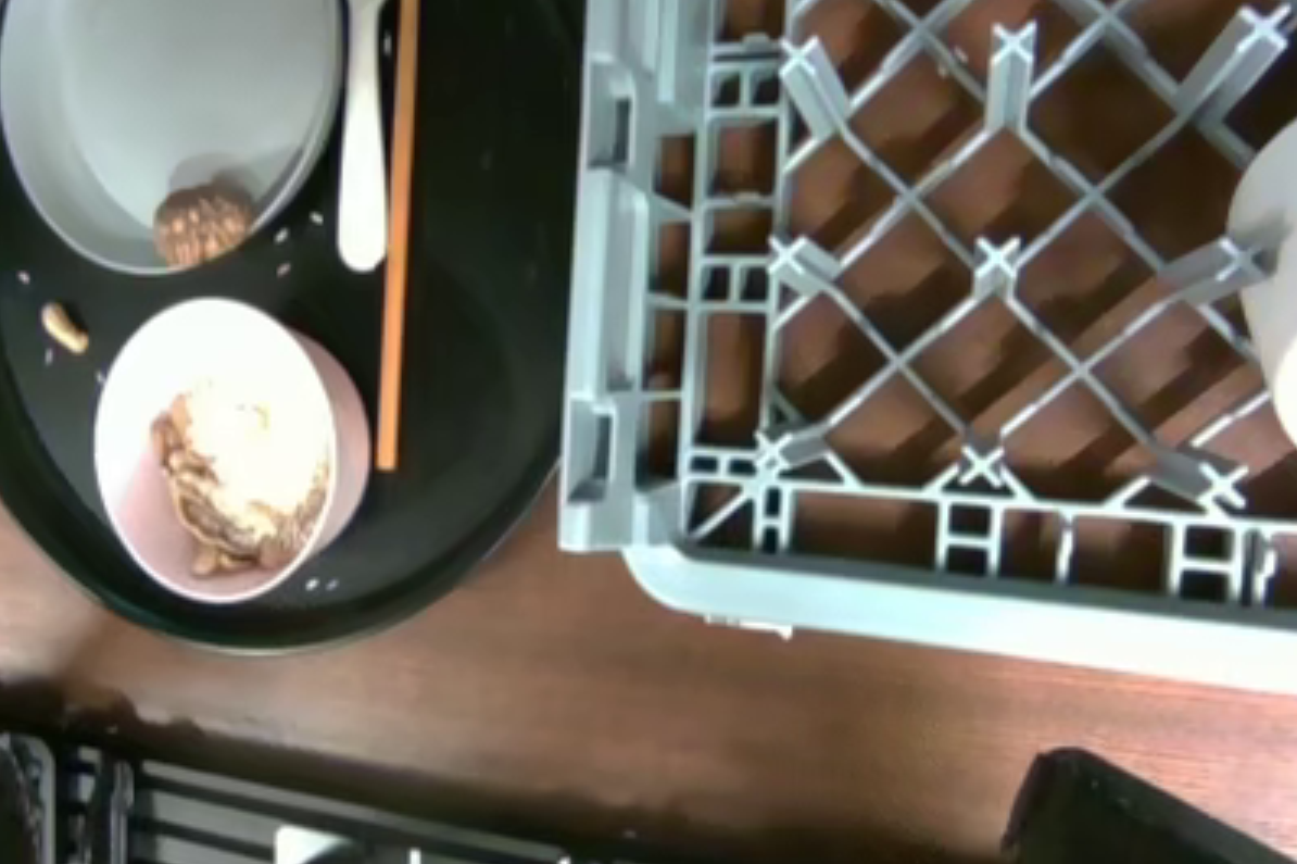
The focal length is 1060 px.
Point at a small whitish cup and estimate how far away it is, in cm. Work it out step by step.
Location: (210, 337)
Edge pixels: (124, 349), (320, 545)
Size in pixels = sqrt((320 - 124)^2 + (545 - 349)^2) = 277 px
Actual size: about 11.9 cm
Depth = focal length * actual size / size in pixels = 1060 * 11.9 / 277 = 45.5 cm
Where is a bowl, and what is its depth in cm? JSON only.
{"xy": [174, 21], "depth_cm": 47.7}
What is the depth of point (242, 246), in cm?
46.8
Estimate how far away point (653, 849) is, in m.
0.40
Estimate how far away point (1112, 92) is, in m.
0.33
